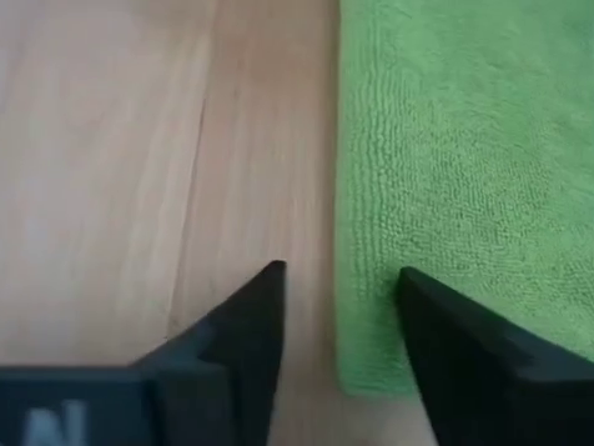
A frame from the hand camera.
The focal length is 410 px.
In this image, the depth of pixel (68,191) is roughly 94 mm.
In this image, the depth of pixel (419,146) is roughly 129 mm.
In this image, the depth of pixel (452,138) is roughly 135 mm.
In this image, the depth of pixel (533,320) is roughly 123 mm.
